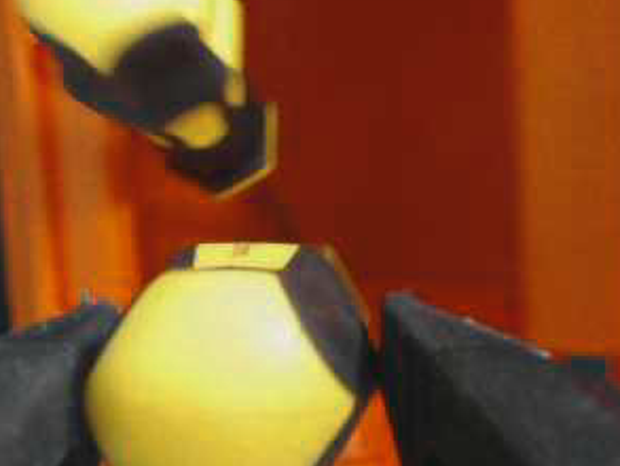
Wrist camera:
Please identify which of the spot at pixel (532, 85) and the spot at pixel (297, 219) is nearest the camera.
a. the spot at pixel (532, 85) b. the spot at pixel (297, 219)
a. the spot at pixel (532, 85)

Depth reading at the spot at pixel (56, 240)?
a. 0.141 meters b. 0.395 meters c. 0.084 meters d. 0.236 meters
d. 0.236 meters

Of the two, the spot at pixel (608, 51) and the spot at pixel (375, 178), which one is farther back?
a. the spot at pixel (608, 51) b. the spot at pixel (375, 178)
b. the spot at pixel (375, 178)

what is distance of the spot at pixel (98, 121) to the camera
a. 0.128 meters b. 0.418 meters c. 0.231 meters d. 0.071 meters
c. 0.231 meters

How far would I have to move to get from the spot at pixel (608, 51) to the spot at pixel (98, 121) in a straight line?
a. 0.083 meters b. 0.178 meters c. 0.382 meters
a. 0.083 meters

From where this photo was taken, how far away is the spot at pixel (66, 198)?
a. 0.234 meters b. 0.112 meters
a. 0.234 meters

